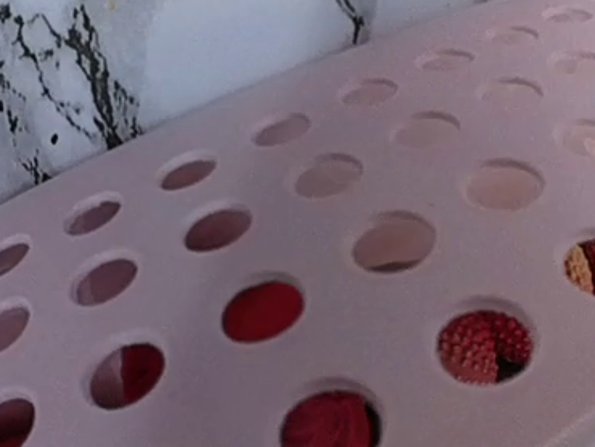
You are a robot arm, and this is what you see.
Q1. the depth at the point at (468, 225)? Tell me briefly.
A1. Somewhere near 6.3 cm.

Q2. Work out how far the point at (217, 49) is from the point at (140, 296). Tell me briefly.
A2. 4.7 cm

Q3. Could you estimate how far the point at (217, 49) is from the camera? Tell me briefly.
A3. About 9.3 cm from the camera.

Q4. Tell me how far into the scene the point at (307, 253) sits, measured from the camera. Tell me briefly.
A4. The depth is 6.6 cm.

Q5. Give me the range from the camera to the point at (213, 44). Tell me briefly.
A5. Somewhere near 9.2 cm.

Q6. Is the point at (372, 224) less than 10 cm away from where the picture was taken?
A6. Yes.

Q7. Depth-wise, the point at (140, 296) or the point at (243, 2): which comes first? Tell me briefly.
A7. Looks like the point at (140, 296).

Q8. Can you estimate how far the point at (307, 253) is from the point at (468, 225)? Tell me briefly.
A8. The distance is about 1.9 cm.

